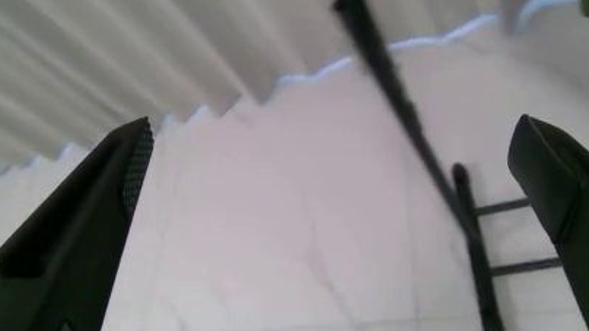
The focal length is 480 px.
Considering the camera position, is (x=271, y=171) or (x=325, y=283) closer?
(x=325, y=283)

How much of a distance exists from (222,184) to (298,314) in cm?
54.0

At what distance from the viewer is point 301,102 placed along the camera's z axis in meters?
1.602

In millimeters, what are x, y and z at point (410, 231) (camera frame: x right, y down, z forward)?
(291, 165, 1194)

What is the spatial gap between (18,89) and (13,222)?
25.98 inches

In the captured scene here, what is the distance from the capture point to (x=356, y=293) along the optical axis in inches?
46.26

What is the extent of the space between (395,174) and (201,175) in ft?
2.277

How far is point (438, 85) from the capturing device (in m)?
1.373

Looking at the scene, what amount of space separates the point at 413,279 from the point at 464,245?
143mm

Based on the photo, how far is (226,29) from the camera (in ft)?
4.812

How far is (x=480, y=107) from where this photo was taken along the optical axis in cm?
126.9

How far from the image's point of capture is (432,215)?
118.6cm

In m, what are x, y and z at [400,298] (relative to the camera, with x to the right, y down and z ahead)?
(0.249, 0.312, 1.122)

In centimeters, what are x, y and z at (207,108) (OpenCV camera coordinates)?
(-33.2, -21.8, 181.1)

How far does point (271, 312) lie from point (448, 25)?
0.980 metres

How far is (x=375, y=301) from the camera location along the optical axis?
1145mm

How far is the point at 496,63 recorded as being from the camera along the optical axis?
1.320 m

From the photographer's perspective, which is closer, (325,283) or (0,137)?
(325,283)

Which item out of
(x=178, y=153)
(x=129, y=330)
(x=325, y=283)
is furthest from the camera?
(x=178, y=153)

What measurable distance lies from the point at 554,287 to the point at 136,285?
3.903ft

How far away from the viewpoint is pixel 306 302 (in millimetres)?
1226

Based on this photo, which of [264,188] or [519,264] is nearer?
[519,264]

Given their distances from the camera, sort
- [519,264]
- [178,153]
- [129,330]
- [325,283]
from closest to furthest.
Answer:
[519,264] → [325,283] → [129,330] → [178,153]
